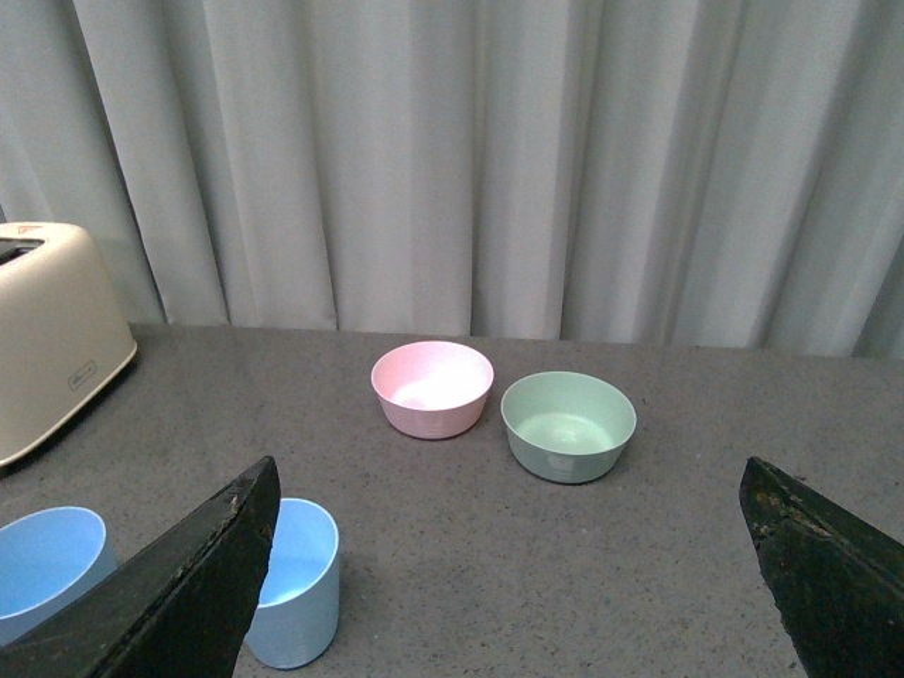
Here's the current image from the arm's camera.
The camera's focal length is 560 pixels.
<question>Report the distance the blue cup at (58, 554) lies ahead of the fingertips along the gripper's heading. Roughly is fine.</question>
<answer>0.17 meters</answer>
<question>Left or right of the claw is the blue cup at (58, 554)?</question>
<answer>left</answer>
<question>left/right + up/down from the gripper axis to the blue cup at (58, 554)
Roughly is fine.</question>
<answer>0.26 meters to the left / 0.23 meters down</answer>
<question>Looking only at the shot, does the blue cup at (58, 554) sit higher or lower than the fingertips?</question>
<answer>lower</answer>
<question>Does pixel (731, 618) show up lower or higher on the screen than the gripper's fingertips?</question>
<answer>lower</answer>
